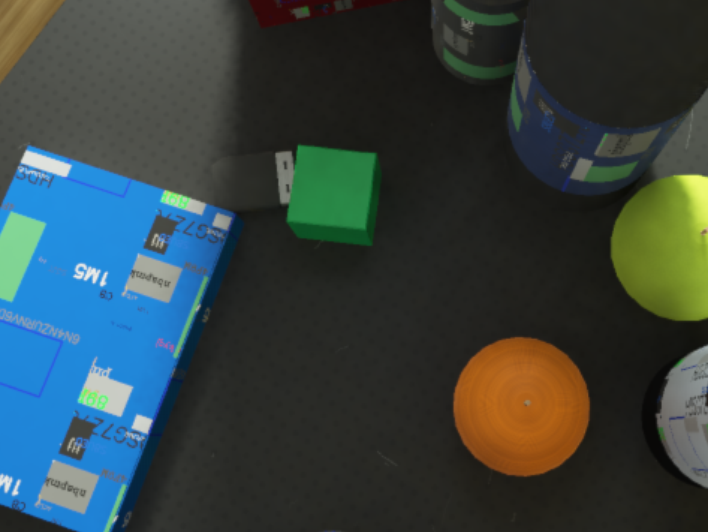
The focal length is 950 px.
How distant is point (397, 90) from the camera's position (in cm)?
57.7

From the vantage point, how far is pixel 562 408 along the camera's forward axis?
0.47 m

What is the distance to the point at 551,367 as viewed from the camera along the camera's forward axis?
479 mm

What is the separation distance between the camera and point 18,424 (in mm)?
535

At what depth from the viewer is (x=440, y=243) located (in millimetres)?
557

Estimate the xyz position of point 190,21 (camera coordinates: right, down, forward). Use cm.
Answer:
(-10.1, -15.1, 59.7)

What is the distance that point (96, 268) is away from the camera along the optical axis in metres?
0.55

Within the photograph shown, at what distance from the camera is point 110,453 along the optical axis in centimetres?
52.8

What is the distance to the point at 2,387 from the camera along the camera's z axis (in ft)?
1.77

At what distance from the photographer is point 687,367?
0.45 metres
